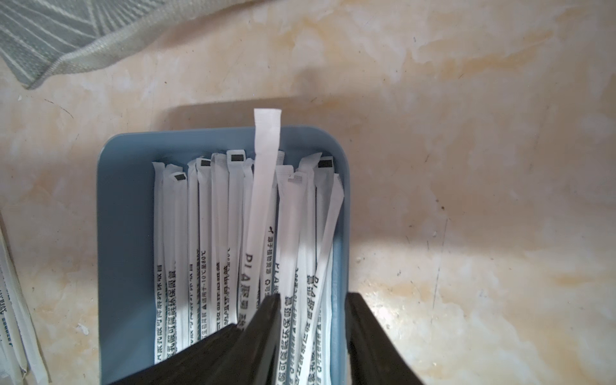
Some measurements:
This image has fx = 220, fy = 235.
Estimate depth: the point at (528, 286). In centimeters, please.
~13.6cm
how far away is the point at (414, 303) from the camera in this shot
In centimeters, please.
~15.1cm
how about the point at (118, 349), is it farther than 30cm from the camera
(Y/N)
N
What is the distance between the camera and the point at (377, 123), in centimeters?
~15.6cm
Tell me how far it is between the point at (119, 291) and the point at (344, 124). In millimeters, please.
~225mm
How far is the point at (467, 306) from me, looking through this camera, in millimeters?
~143mm
